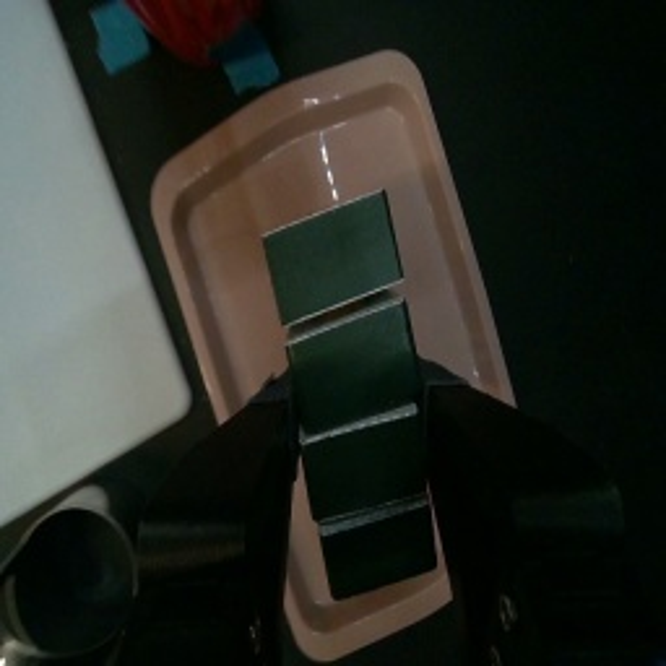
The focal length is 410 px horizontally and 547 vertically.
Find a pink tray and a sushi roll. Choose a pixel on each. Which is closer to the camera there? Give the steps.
Pink tray: at (261, 157), depth ≈ 21.1 cm
Sushi roll: at (347, 274), depth ≈ 11.0 cm
Comparison: 11.0 < 21.1
Closer: sushi roll
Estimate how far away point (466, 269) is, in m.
0.217
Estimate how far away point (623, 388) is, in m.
0.241
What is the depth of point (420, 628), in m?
0.231
